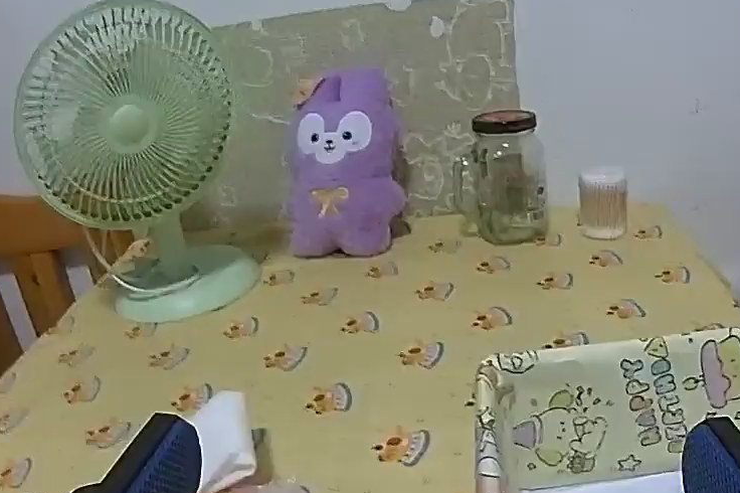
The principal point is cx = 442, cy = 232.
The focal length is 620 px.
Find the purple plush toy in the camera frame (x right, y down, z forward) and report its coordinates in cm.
(-10.3, -6.1, 68.3)
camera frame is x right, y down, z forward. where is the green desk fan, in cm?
(-27.4, -12.7, 47.7)
